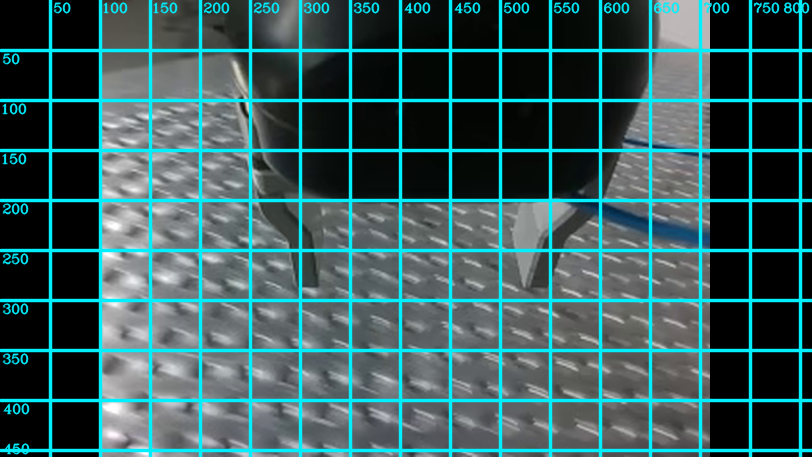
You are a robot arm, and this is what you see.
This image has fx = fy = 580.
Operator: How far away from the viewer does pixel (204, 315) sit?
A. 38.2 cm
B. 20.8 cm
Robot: B.
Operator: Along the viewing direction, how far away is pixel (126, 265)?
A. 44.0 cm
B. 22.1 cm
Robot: B.
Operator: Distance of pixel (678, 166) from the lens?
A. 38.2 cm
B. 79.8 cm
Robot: A.
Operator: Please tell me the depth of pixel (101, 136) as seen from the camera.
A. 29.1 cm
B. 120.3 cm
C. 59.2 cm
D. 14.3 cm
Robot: A.
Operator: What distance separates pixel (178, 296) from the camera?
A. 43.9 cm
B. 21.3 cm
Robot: B.
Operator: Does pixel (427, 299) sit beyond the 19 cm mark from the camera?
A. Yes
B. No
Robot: A.
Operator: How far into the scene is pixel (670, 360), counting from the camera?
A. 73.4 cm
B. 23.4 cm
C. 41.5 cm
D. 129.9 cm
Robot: B.
